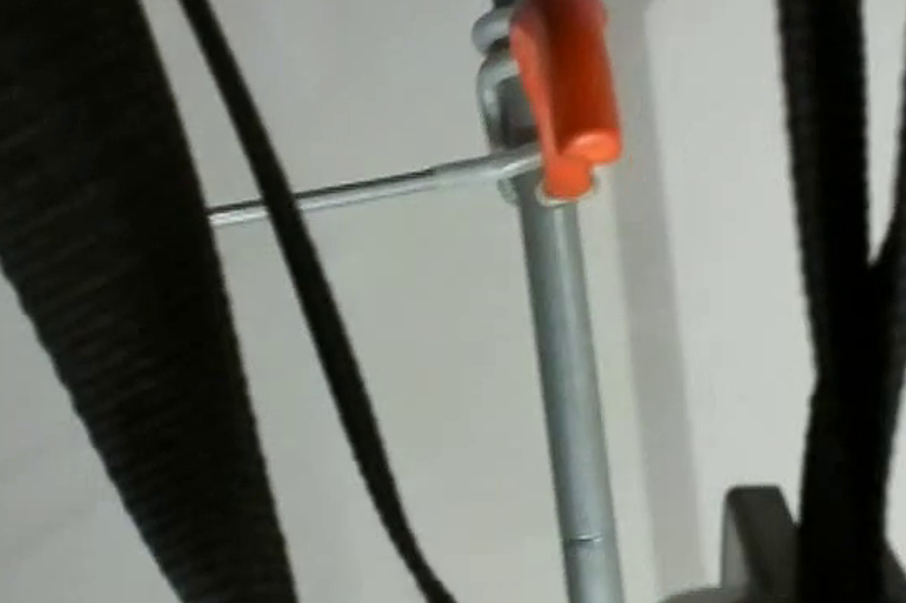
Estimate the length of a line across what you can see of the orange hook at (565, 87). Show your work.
Real size ≈ 2.0 cm
Opposite edges: (526, 93), (611, 81)
Apparent size = sqrt((611 - 526)^2 + (93 - 81)^2) = 86 px
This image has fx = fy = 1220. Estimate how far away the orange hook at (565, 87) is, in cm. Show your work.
Distance from the camera = focal length * real size / apparent size = 1220 * 2.0 / 86 = 28.4 cm
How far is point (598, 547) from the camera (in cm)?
58.6
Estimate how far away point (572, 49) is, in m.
0.275
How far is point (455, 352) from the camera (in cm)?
77.2
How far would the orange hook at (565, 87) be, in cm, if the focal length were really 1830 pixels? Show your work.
Distance from the camera = focal length * real size / apparent size = 1830 * 2.0 / 86 = 42.6 cm
